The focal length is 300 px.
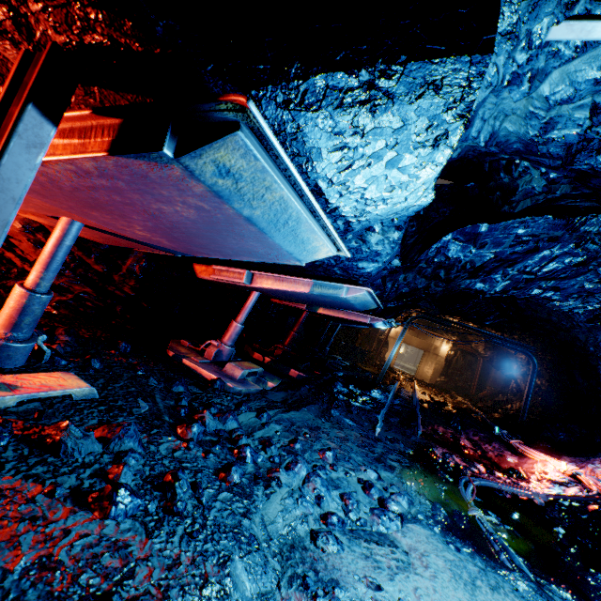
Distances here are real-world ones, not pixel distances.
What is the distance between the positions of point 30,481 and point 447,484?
5324 millimetres

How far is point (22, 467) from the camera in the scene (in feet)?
5.75

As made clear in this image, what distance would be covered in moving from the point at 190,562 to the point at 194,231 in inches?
80.4

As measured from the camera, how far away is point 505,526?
13.3 ft

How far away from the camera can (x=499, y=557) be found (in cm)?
329

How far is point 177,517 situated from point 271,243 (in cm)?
191

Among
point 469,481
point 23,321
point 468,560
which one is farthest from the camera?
point 469,481

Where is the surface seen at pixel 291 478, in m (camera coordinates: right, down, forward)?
(-0.09, 1.78, 3.00)

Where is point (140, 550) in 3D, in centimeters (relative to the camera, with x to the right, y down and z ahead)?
(-85, 134, 160)

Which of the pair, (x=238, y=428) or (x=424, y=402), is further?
(x=424, y=402)

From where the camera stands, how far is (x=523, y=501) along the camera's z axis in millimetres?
5172

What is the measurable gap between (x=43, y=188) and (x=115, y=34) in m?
1.25

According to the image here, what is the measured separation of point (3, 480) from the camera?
5.34 feet

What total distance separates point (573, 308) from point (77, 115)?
6.93 m

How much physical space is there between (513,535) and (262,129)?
5.48 metres

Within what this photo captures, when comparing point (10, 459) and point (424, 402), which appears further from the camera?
point (424, 402)

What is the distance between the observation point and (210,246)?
2.59 metres

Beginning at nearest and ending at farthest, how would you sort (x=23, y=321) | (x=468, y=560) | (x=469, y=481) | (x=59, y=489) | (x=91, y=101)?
(x=91, y=101) < (x=59, y=489) < (x=23, y=321) < (x=468, y=560) < (x=469, y=481)

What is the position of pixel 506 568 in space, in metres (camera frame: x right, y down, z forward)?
(2.07, 2.69, 3.02)

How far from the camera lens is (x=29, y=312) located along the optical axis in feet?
8.45

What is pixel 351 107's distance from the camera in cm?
130

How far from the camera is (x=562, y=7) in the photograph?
1584 millimetres

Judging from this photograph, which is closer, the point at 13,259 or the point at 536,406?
the point at 13,259
